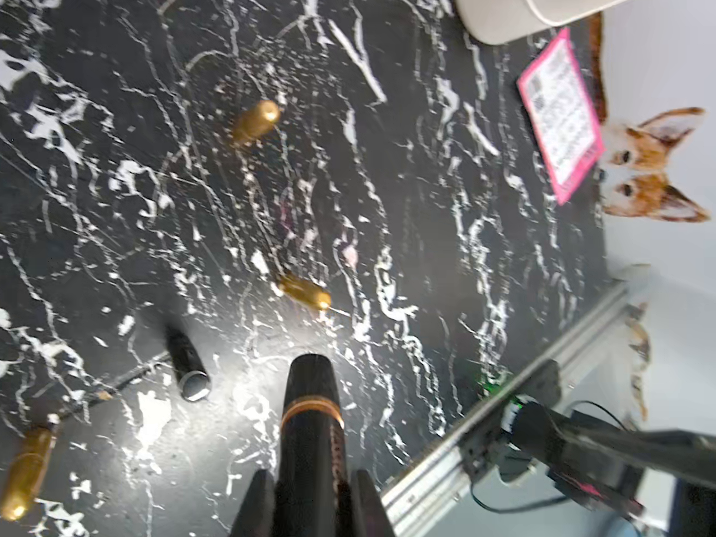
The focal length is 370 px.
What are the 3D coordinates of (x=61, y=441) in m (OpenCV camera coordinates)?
(-0.216, 0.118, 0.246)

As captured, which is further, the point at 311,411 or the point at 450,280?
the point at 450,280

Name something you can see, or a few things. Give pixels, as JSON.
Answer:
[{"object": "loose black cap", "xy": [188, 369]}, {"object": "black lipstick", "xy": [310, 417]}]

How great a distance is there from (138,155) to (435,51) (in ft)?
0.97

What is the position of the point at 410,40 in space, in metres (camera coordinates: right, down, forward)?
(0.048, -0.204, 0.371)

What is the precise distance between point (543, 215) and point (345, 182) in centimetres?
30.4

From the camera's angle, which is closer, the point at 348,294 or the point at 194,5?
the point at 194,5

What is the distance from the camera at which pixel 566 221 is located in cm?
54.9

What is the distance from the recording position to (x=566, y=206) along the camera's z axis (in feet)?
1.78

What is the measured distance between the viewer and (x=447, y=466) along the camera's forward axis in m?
0.48

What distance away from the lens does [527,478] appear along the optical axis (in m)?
0.56

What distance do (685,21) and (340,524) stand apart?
0.64m

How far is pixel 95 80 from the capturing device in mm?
236

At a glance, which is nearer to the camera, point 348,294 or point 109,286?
point 109,286

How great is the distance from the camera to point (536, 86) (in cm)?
47.3

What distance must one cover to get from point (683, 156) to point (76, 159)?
26.99 inches

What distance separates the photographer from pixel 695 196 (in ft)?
1.80

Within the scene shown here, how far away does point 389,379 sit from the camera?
410 mm
